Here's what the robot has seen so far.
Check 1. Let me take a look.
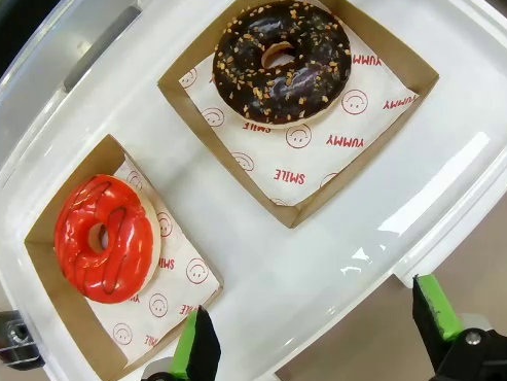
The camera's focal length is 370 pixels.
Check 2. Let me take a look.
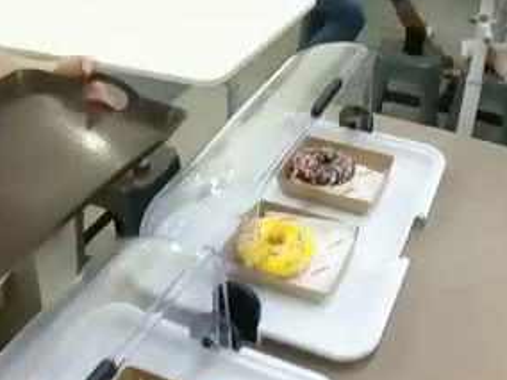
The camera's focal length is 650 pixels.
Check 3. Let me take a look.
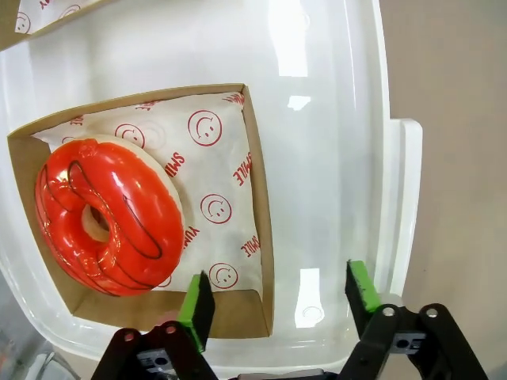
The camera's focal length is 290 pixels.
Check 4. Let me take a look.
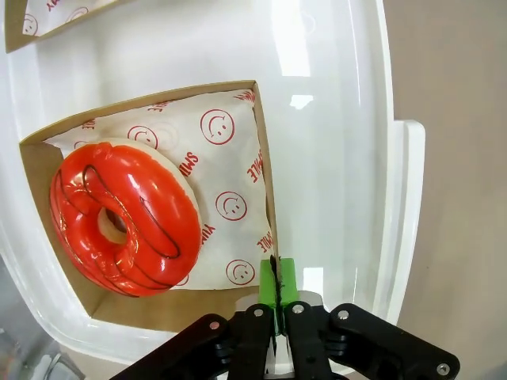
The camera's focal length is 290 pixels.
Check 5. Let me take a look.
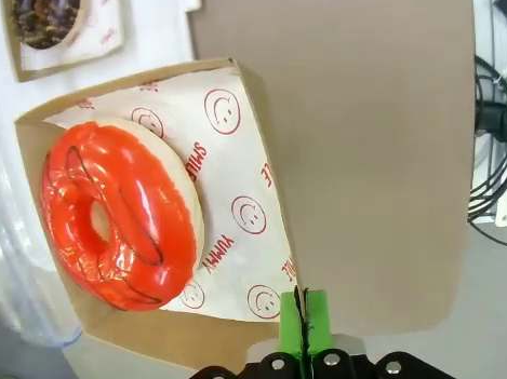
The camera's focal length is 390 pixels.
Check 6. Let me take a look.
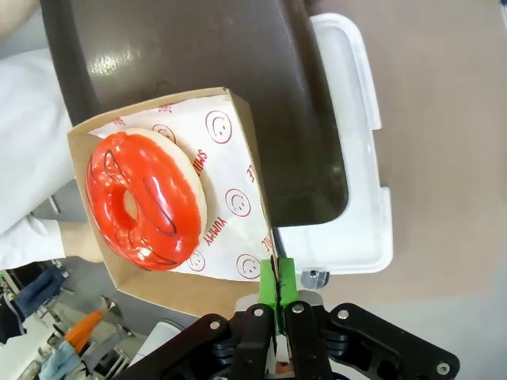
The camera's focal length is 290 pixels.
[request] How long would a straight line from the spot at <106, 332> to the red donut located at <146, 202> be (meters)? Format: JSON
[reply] {"answer_m": 4.584}
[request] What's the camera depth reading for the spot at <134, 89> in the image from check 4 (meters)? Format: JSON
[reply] {"answer_m": 0.139}
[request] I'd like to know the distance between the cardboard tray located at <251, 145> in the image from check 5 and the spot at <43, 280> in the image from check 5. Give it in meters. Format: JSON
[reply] {"answer_m": 0.509}
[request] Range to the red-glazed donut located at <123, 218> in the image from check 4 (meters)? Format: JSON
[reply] {"answer_m": 0.131}
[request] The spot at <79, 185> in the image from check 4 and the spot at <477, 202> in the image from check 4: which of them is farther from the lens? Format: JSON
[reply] {"answer": "spot at <477, 202> in the image from check 4"}
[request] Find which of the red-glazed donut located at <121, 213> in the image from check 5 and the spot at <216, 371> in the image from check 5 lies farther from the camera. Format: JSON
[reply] {"answer": "red-glazed donut located at <121, 213> in the image from check 5"}
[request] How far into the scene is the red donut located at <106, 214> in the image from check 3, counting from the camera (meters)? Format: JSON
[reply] {"answer_m": 0.125}
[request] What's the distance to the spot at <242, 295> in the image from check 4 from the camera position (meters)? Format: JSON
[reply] {"answer_m": 0.178}
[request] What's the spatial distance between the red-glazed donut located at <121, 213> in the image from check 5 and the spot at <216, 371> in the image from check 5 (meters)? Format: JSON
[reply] {"answer_m": 0.075}
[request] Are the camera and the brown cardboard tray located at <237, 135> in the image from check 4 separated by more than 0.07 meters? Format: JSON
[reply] {"answer": true}
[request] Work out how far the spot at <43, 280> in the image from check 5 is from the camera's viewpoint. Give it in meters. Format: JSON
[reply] {"answer_m": 0.519}
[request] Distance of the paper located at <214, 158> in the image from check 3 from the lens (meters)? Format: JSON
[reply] {"answer_m": 0.144}
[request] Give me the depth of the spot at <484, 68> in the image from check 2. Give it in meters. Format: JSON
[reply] {"answer_m": 2.359}
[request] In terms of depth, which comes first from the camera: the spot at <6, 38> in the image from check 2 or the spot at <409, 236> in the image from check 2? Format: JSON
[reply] {"answer": "spot at <409, 236> in the image from check 2"}
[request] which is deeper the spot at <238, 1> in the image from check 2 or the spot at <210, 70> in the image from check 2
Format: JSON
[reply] {"answer": "spot at <238, 1> in the image from check 2"}
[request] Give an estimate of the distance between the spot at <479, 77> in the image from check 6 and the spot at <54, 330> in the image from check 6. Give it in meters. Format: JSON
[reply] {"answer_m": 6.417}
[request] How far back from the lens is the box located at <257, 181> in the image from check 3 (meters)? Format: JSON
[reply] {"answer_m": 0.143}
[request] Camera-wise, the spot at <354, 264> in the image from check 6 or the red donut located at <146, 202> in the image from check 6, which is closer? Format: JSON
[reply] {"answer": "red donut located at <146, 202> in the image from check 6"}
